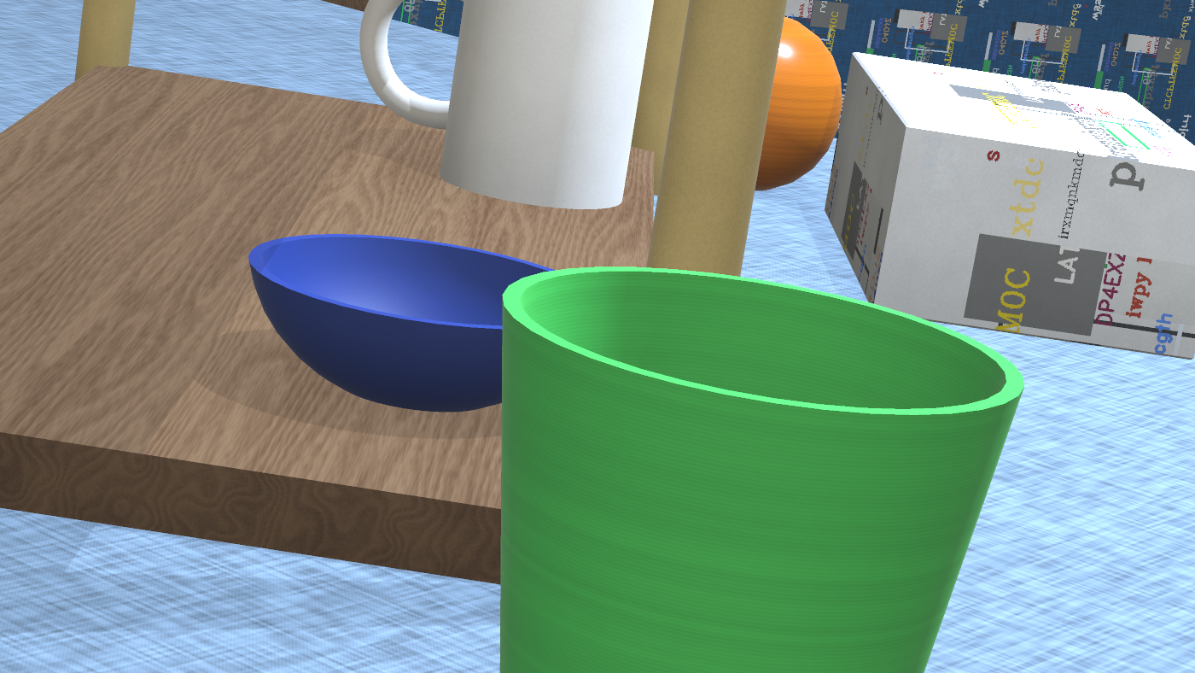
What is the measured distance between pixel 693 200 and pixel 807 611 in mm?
163

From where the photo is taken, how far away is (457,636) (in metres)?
0.57

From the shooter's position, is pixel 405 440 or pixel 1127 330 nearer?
pixel 405 440

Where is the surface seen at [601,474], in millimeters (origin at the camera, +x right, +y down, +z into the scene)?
(1, 22, 430)

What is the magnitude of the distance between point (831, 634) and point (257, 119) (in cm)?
61.9

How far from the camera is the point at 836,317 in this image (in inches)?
19.54

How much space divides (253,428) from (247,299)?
0.12 metres

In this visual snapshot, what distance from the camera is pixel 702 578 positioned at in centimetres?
42.8

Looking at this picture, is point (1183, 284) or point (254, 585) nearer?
point (254, 585)

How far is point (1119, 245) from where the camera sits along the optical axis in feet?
3.06

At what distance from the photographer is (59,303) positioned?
28.19 inches

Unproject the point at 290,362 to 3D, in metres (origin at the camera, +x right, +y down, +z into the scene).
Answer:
(-0.078, 0.007, 0.695)

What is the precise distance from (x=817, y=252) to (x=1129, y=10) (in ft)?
13.18

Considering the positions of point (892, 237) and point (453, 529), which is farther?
point (892, 237)

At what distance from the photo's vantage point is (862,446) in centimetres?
42.1

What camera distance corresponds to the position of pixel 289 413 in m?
0.65

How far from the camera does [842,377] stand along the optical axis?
496mm
